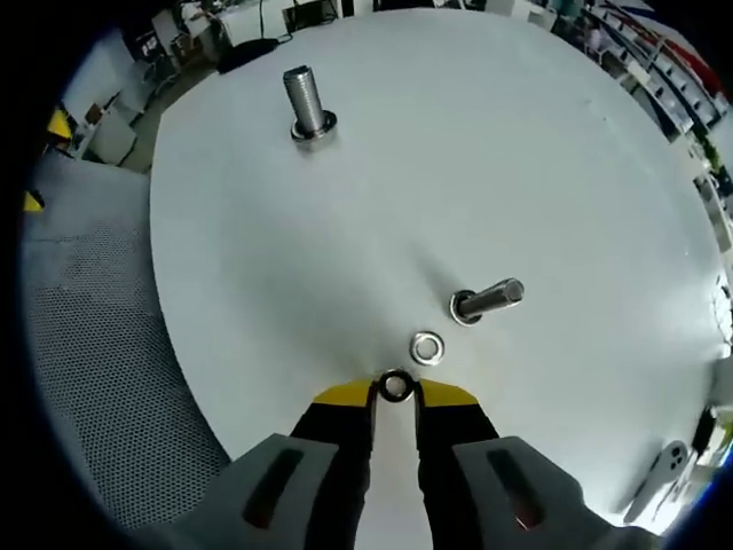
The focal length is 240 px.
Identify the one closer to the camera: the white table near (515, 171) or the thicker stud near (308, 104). The thicker stud.
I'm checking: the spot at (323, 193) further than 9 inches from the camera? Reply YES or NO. NO.
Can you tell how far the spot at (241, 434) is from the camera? 4.3 inches.
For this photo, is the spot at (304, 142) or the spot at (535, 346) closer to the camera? The spot at (535, 346).
